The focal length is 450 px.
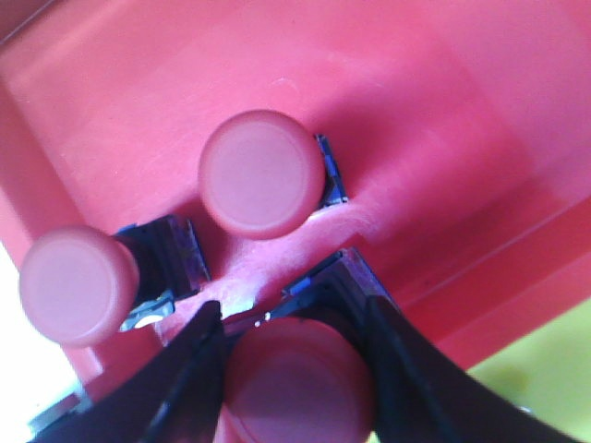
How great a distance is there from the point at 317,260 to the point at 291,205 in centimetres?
8.0

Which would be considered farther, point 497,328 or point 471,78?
point 471,78

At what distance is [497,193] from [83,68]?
0.662 ft

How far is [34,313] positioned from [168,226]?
6.0 centimetres

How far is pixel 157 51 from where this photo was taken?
0.219m

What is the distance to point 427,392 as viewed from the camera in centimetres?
7.3

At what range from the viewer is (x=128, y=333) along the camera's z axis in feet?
0.688

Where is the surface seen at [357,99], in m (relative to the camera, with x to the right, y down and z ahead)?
(0.029, -0.050, 0.203)

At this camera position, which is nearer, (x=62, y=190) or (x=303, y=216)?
(x=303, y=216)

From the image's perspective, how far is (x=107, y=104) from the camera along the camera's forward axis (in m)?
0.223

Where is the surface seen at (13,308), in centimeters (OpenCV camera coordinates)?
(-14.2, 5.0, 23.3)

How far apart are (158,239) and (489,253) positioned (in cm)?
13.7

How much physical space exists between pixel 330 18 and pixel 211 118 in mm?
70

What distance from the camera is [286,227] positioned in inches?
5.21

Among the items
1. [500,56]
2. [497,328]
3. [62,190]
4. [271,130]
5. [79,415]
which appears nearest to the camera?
[79,415]

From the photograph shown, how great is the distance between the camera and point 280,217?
0.431ft

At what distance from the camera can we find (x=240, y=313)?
212mm

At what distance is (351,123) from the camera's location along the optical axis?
0.667 ft

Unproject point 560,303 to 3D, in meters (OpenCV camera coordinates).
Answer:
(0.095, 0.033, 0.163)

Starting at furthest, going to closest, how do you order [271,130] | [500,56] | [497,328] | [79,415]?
[500,56], [497,328], [271,130], [79,415]

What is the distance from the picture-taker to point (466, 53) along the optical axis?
19.6 centimetres

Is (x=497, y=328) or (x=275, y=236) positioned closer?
(x=275, y=236)

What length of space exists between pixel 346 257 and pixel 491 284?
0.235ft
